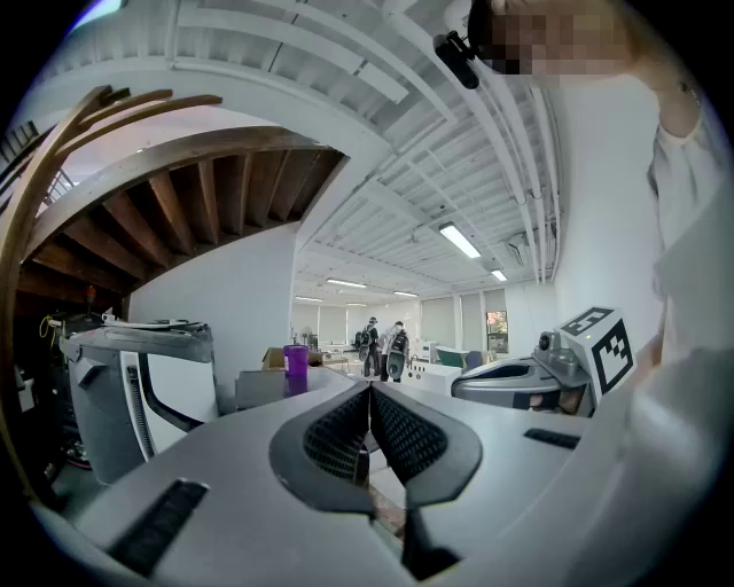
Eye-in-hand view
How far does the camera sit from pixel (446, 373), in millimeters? 2868 mm
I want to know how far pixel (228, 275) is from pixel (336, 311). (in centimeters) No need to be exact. 478 cm
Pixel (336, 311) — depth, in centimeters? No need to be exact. 627 cm
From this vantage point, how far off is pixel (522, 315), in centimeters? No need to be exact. 403 cm
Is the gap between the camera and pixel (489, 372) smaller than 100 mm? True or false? False
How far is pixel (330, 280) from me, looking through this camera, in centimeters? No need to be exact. 450 cm
